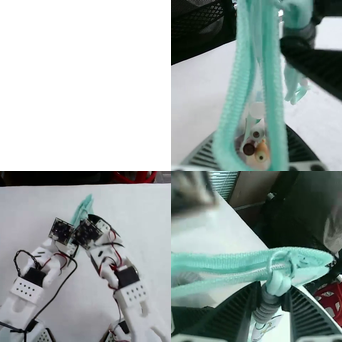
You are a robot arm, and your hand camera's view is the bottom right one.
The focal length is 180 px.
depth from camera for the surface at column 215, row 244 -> Somewhere near 0.389 m.
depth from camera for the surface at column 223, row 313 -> Somewhere near 0.097 m.
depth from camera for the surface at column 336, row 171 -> Somewhere near 0.595 m.
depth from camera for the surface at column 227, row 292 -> Somewhere near 0.341 m.
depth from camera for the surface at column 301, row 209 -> Somewhere near 0.728 m.
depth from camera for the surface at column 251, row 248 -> Somewhere near 0.437 m.
